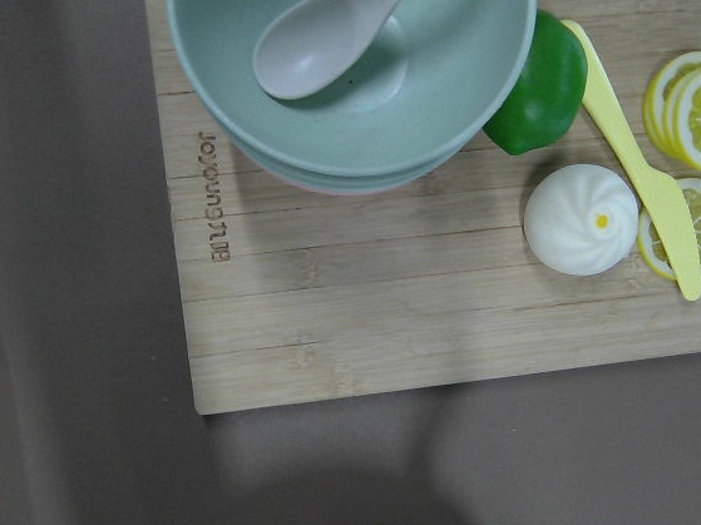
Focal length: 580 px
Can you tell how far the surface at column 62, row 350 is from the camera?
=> Maybe 0.334 meters.
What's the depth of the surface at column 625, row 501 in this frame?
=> 0.359 meters.
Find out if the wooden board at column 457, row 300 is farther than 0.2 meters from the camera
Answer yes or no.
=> Yes.
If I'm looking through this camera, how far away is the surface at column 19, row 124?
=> It's 0.324 meters away.
